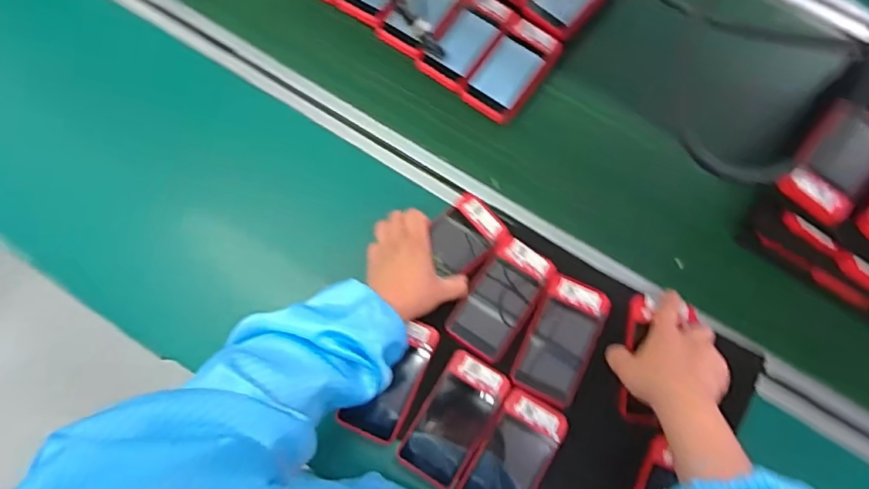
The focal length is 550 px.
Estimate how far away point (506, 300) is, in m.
0.56
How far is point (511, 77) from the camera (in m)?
0.63
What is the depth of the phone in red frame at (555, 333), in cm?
55.1
